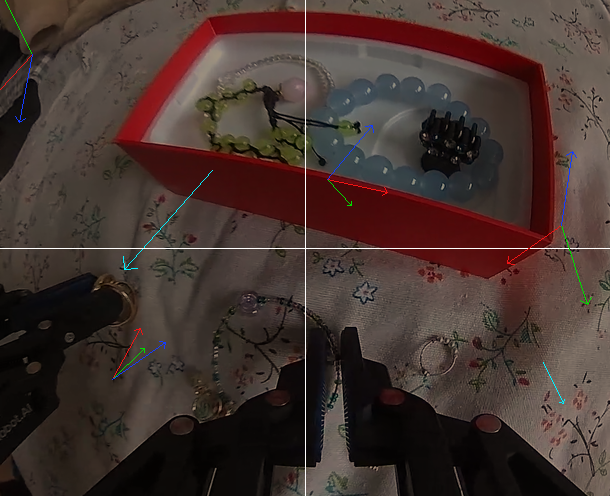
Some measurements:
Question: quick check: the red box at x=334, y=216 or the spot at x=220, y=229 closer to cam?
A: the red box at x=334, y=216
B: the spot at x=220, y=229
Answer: A

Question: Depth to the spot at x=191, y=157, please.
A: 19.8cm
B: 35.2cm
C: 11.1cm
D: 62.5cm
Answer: C

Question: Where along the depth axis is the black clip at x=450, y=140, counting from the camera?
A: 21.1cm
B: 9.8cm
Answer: B

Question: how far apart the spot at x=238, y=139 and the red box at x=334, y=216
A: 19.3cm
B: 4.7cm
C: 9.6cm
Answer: B

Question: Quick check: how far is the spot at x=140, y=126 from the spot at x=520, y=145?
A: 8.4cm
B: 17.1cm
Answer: B

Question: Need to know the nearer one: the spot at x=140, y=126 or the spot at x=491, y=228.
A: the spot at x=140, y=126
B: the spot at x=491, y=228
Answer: B

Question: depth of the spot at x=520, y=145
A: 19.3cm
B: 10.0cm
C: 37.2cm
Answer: B

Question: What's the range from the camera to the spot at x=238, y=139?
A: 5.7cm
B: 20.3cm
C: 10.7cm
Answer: C

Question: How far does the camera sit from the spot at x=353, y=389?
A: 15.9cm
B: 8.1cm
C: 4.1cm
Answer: B

